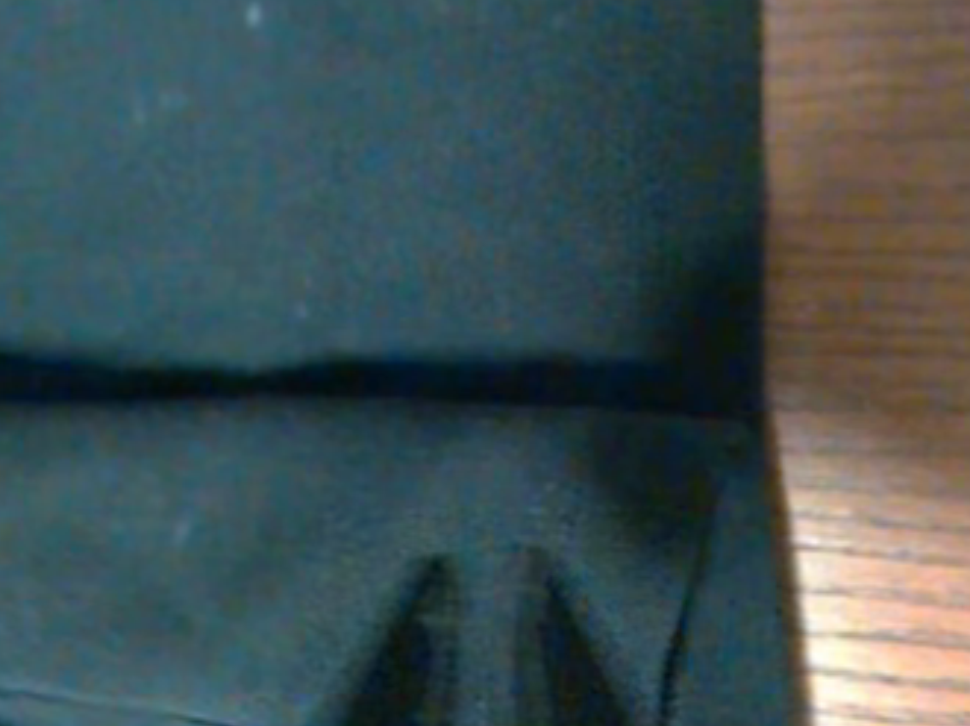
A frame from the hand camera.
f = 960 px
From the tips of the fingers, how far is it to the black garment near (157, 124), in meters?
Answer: 0.111
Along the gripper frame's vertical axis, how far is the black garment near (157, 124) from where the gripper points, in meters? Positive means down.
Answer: -0.026
